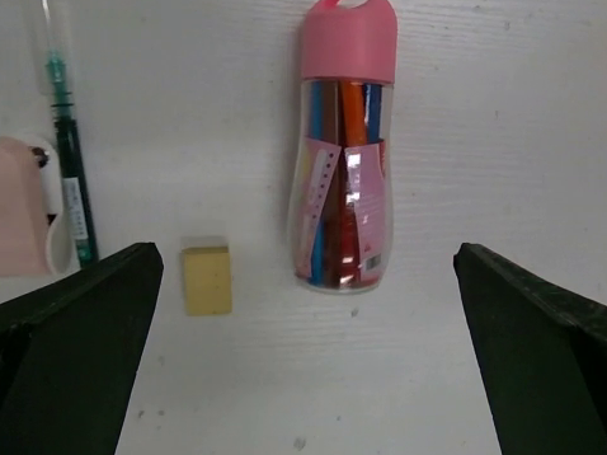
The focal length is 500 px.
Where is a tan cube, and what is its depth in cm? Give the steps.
Pixel: (206, 277)
Opposite edges: (205, 246), (209, 314)
Size in the image = √((209 − 205)² + (314 − 246)²) = 68 px
Real size ≈ 3.4 cm
Depth = focal length × real size ÷ size in the image = 500 × 3.4 ÷ 68 = 25.0 cm
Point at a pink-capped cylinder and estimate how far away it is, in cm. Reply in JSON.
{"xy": [343, 149], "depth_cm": 21.2}
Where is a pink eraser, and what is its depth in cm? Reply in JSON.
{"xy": [10, 205], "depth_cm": 20.2}
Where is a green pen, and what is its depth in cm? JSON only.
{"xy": [70, 160], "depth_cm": 23.0}
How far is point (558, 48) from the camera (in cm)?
25.9
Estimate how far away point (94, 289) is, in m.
0.108
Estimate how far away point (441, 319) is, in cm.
27.8
